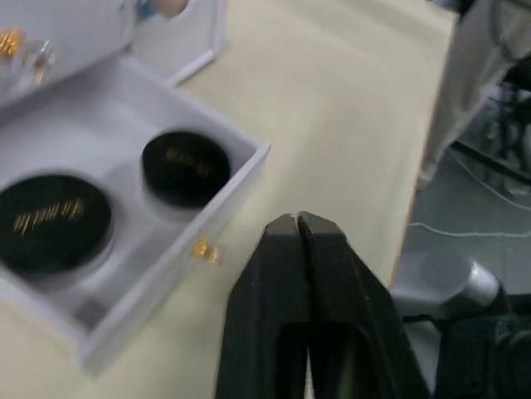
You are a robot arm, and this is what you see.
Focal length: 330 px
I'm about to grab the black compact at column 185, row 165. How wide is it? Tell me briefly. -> Just about 0.050 metres.
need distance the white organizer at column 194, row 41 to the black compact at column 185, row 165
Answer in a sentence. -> They're about 0.154 metres apart.
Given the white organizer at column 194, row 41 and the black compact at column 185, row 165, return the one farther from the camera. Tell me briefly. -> The white organizer, by depth.
